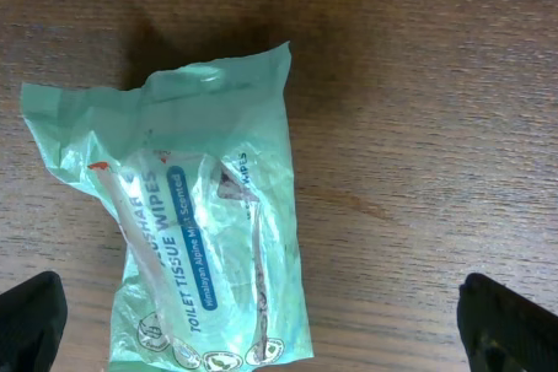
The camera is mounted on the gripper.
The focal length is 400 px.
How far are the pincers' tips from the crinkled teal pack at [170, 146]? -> 41 millimeters
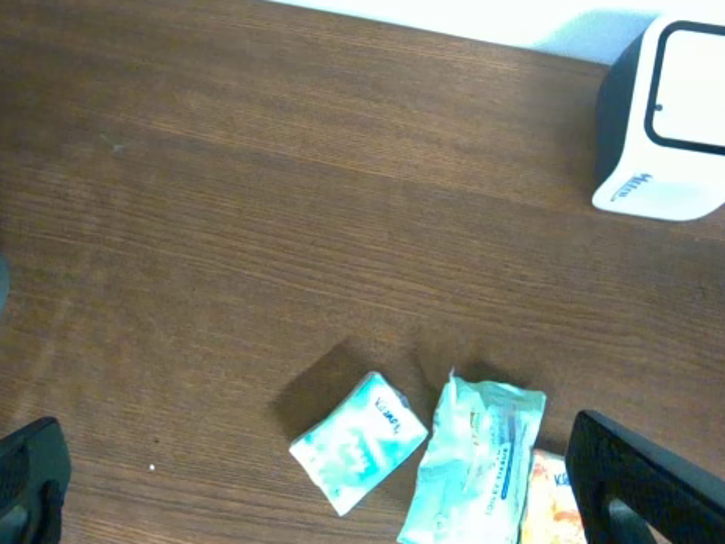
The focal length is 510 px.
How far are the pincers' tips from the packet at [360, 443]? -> 236 millimeters
